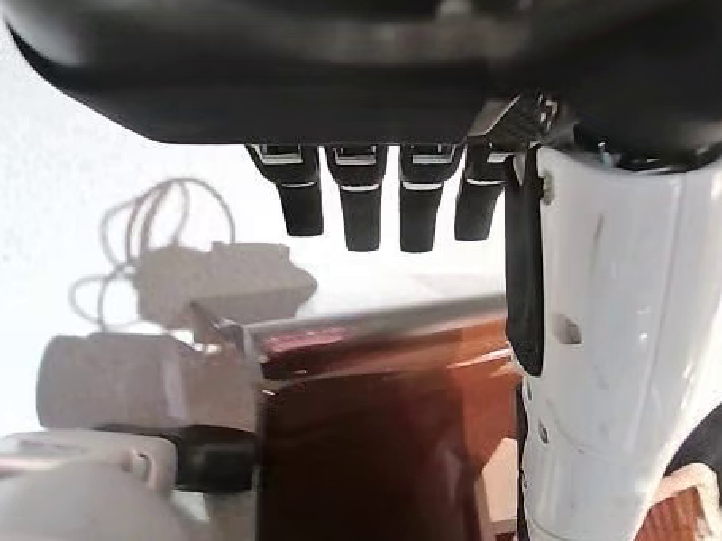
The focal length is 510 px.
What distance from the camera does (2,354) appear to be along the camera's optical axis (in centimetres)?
49.7

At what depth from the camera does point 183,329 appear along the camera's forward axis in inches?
21.74

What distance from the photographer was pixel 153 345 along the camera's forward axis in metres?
0.540

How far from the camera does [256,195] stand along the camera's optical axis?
60.2cm

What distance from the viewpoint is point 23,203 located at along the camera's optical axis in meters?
0.522

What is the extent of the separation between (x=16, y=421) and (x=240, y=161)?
33.7cm

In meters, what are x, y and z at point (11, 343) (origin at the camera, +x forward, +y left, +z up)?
(0.501, 0.325, -0.069)

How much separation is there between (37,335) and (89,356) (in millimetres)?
49

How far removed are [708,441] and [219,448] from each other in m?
0.460

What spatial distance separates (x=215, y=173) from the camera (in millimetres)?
590

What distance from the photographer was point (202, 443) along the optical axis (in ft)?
1.665

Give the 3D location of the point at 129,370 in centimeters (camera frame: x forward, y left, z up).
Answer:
(52.9, 23.1, -10.0)

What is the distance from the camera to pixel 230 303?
57.2cm

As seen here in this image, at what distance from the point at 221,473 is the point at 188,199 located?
0.289 meters

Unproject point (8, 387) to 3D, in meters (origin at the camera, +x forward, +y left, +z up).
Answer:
(0.494, 0.324, -0.109)

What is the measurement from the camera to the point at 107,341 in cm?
52.7

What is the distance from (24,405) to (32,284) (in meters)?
0.113
